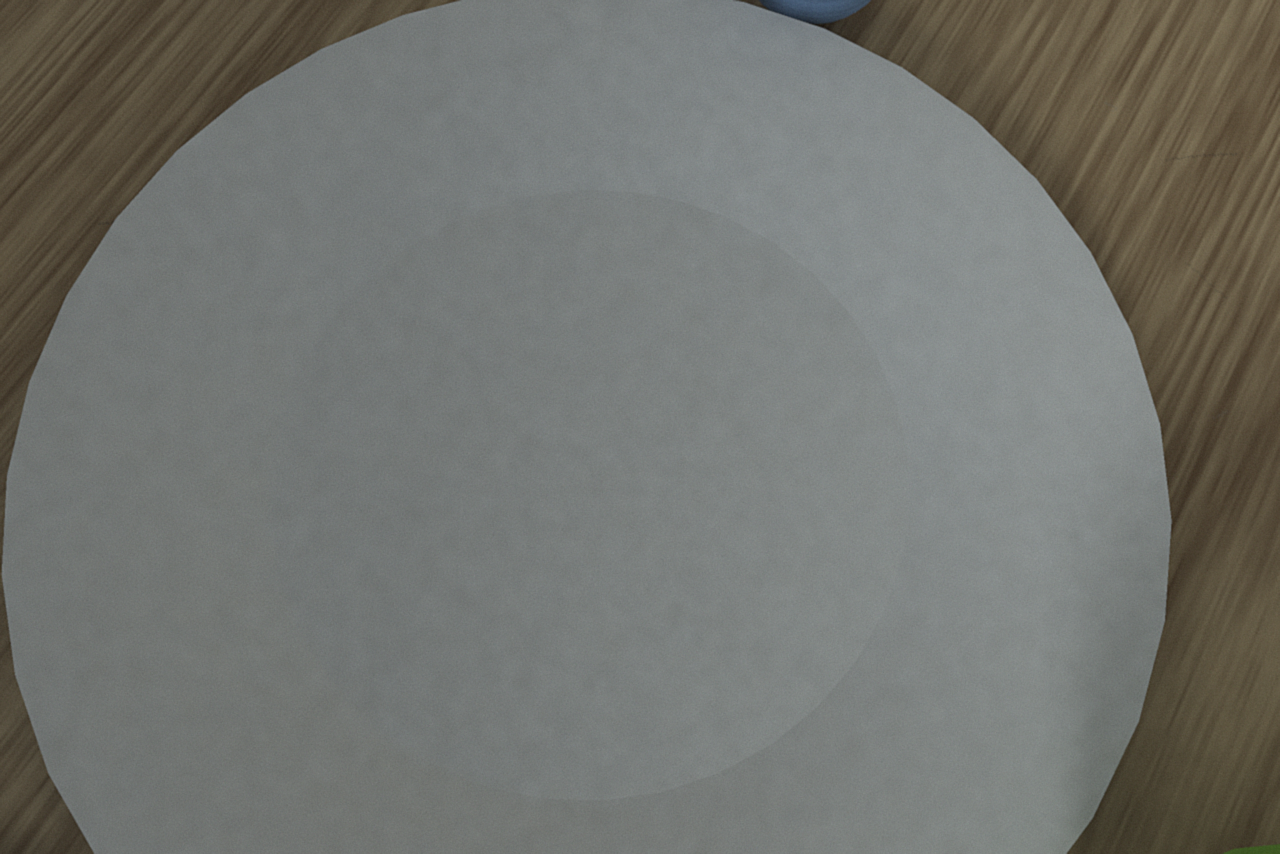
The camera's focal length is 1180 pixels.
The range from the camera to the plate seen at <587, 463> is 278 mm.
The range from the camera to the surface at <517, 225> is 301 mm.
Checking the surface at <28, 519> against the surface at <337, 48>, the farther from the camera turns out to be the surface at <337, 48>.
